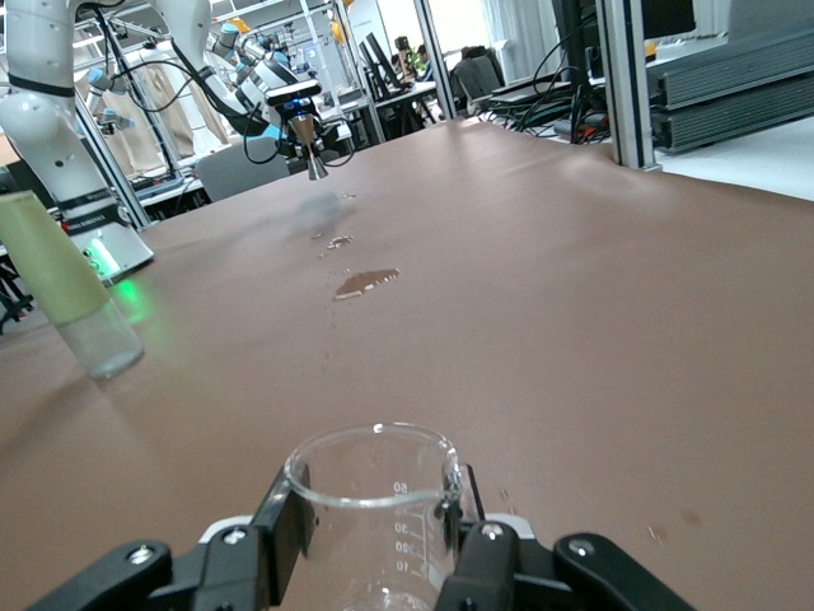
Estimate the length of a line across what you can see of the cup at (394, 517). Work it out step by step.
Actual span ≈ 4.2 cm
Endpoints: (303, 517), (458, 517)
Apparent span = 458 - 303 = 155 px
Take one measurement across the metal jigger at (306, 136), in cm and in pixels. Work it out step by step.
Actual span ≈ 14.2 cm
Endpoints: (299, 114), (321, 178)
Apparent span = √((321 - 299)² + (178 - 114)²) = 68 px
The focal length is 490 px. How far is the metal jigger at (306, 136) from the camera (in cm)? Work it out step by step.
Distance = focal length × actual span / apparent span = 490 × 14.2 / 68 = 102.3 cm
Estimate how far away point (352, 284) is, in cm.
64.9
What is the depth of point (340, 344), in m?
0.511
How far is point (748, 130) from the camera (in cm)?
73.2
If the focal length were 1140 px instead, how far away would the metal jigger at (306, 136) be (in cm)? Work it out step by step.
Distance = focal length × actual span / apparent span = 1140 × 14.2 / 68 = 238.1 cm
